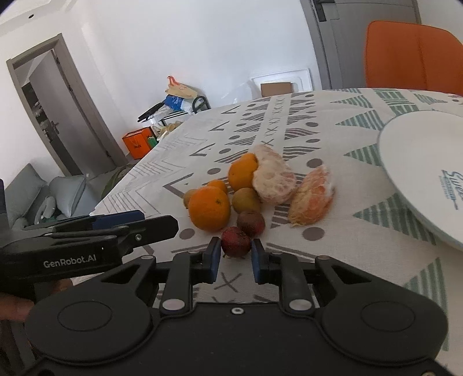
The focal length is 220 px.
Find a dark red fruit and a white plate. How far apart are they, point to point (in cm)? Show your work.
Dark red fruit: at (251, 222), depth ≈ 17.8 cm
White plate: at (420, 145), depth ≈ 17.1 cm
Difference in the image plane ≈ 20.5 cm
Depth difference = 17.8 - 17.1 = 0.7 cm
Distance = sqrt(difference in the image plane^2 + depth difference^2) = sqrt(20.5^2 + 0.7^2) = 20.5 cm
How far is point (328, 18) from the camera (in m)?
1.007
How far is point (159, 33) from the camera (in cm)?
144.2
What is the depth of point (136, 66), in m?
1.733
